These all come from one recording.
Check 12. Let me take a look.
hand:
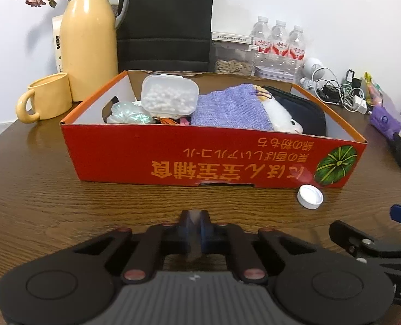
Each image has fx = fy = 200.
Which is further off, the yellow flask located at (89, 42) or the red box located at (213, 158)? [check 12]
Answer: The more distant is the yellow flask.
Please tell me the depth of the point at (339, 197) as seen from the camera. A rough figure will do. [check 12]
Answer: Maybe 205mm.
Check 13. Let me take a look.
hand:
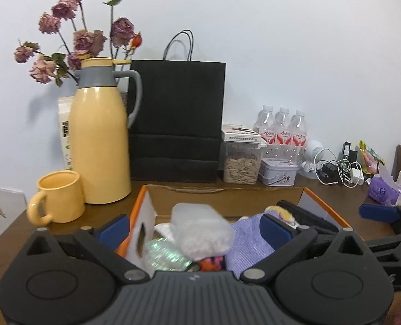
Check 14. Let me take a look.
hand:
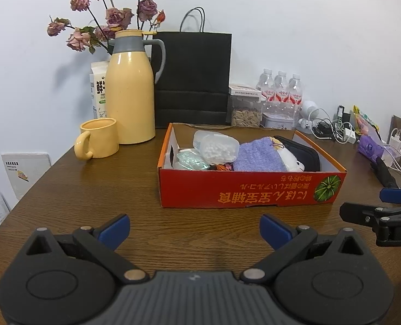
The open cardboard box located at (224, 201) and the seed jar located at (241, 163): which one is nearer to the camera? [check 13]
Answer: That's the open cardboard box.
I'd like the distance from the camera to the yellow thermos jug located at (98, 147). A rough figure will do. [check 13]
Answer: About 370mm from the camera.
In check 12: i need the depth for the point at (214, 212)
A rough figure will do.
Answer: About 181mm.
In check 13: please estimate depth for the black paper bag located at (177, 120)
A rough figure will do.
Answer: I'd estimate 516mm.
